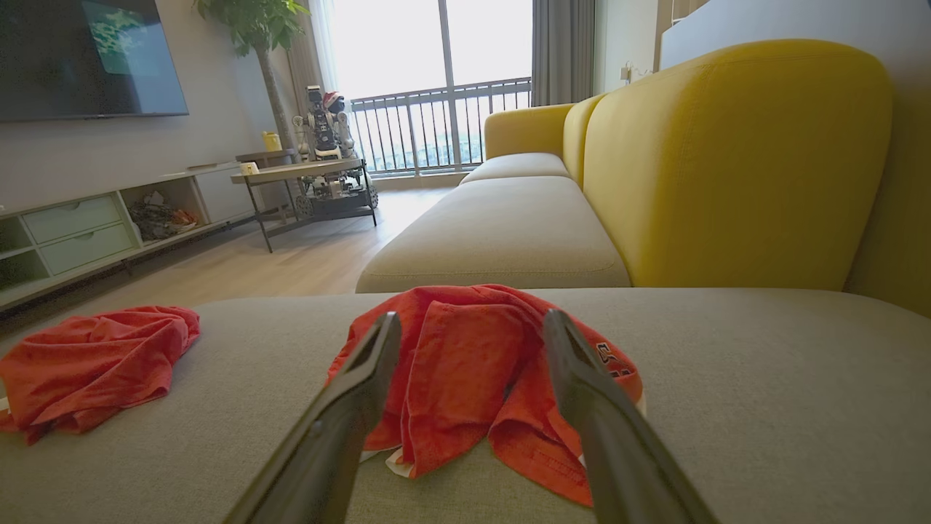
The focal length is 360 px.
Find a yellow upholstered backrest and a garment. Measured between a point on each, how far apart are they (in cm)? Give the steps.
Yellow upholstered backrest: pixel (735, 144), depth ≈ 51.4 cm
Garment: pixel (470, 394), depth ≈ 25.5 cm
Offset across the image ≈ 48.7 cm
Depth offset = 51.4 - 25.5 = 25.9 cm
Distance = √(offset across the image² + depth offset²) = √(48.7² + 25.9²) = 55.2 cm
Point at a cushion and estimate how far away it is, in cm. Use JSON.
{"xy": [512, 233], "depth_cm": 80.9}
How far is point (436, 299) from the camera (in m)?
0.28
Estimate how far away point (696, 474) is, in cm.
22.3
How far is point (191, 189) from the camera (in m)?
2.30
